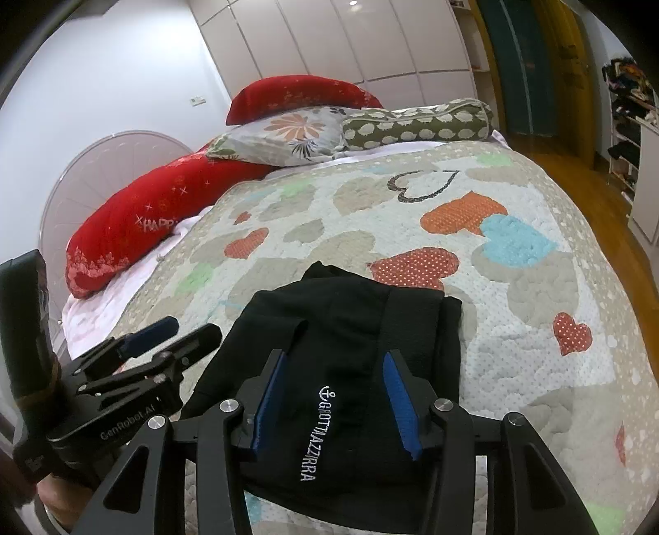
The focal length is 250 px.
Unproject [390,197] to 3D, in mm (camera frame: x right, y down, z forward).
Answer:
(93, -150, 375)

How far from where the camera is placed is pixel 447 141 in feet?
1.660

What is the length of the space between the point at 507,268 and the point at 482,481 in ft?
0.631

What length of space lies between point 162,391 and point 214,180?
2.547 feet

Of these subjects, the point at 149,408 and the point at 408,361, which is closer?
the point at 149,408

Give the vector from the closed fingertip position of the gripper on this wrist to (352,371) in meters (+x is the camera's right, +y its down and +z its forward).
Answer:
(0.012, 0.012, 0.023)

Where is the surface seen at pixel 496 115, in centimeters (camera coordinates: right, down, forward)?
(168.1, -180.2, 168.7)

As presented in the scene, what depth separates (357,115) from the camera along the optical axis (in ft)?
1.886

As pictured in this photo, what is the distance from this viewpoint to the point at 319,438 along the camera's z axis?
0.130 meters

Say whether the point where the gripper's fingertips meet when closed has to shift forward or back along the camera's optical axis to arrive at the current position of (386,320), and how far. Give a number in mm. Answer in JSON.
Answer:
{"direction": "forward", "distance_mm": 41}

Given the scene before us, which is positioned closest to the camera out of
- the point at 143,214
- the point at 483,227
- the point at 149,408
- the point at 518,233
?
the point at 149,408

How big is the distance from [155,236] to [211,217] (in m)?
0.276

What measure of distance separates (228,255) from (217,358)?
0.278 meters

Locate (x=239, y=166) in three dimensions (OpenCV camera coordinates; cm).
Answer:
(-29.3, -40.3, 70.2)

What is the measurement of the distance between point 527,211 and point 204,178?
0.826 m

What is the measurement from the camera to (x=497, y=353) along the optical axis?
0.161m

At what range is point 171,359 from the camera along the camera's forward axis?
0.119m

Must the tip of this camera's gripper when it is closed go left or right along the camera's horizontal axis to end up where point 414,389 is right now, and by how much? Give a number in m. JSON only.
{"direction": "right", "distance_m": 0.030}

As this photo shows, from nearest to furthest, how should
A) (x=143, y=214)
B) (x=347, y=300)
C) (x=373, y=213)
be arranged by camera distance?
(x=347, y=300)
(x=373, y=213)
(x=143, y=214)

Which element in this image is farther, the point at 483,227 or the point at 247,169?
the point at 247,169

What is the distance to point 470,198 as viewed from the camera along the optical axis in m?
0.298

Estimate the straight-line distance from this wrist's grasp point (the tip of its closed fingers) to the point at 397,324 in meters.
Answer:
0.059

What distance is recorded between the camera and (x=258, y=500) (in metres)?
0.136

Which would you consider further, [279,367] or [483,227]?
[483,227]

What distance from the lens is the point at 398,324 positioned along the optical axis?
166 millimetres

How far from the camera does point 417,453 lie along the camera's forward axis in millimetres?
62

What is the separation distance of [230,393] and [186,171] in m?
0.783
